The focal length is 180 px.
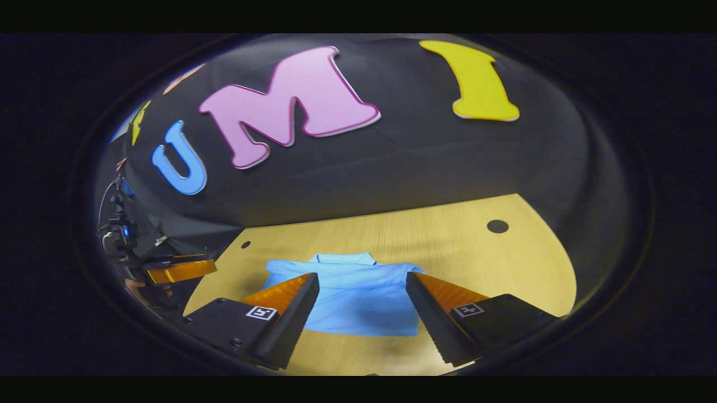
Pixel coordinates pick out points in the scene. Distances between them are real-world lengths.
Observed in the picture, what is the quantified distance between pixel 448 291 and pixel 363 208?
44.7 cm

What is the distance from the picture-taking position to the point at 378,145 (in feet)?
1.139

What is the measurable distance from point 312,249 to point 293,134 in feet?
1.268

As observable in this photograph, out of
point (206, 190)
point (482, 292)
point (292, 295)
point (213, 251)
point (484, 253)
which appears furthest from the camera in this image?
point (213, 251)

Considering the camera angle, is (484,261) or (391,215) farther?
(391,215)

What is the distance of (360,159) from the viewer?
1.248 feet

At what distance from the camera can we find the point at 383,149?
13.94 inches

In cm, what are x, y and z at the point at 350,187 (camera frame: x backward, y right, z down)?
(-46.2, -2.2, -5.4)

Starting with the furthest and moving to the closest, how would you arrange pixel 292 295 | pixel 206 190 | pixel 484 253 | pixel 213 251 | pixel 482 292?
pixel 213 251 → pixel 206 190 → pixel 484 253 → pixel 482 292 → pixel 292 295

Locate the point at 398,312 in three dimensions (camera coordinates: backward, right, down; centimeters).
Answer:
(-26.9, 7.2, 22.1)

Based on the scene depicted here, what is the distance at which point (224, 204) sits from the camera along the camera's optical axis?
528 millimetres

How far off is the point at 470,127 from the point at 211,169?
0.681 meters

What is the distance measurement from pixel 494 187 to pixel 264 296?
57.7 cm

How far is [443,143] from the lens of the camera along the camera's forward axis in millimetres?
324

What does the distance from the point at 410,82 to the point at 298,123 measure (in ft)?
0.747

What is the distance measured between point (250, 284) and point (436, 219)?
0.631m

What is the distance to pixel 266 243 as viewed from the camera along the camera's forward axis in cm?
63.7

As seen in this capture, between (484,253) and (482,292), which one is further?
(484,253)

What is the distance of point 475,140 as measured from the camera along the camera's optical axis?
0.302 m

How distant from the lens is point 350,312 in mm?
297

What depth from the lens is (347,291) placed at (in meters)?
0.348

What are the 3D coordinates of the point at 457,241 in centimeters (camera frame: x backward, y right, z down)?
(-39.2, 24.5, 10.1)

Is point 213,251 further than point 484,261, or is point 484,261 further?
point 213,251
